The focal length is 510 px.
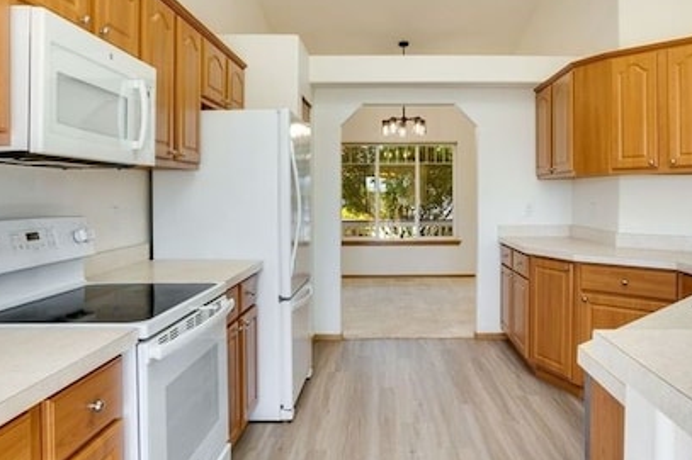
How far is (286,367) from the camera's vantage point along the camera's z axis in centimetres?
293

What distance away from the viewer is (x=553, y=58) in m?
3.98

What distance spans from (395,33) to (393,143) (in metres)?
2.43

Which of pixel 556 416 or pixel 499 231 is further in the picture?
pixel 499 231

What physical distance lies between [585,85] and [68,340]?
324 cm

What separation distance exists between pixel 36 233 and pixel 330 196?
2.77 meters

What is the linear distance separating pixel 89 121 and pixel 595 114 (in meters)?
2.91

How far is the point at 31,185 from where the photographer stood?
6.73 ft

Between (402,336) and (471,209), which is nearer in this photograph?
(402,336)

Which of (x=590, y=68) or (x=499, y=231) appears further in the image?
(x=499, y=231)

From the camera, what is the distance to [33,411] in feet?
3.72

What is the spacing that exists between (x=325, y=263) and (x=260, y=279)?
1.71 meters

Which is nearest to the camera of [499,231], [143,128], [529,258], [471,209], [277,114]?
[143,128]

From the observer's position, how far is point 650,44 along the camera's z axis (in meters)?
2.89

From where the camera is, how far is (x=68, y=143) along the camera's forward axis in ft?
5.06

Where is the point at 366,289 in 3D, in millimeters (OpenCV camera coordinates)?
(317, 823, 7230)

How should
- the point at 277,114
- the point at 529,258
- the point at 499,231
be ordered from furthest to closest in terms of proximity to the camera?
the point at 499,231 > the point at 529,258 > the point at 277,114

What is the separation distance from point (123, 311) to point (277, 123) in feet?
4.47

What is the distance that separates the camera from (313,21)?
222 inches

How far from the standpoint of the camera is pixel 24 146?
4.73ft

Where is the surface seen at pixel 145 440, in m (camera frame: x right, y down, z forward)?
(-0.56, 0.59, 1.55)

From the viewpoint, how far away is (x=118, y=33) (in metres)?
1.96

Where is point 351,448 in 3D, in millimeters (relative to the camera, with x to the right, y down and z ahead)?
(40, 1098, 2643)
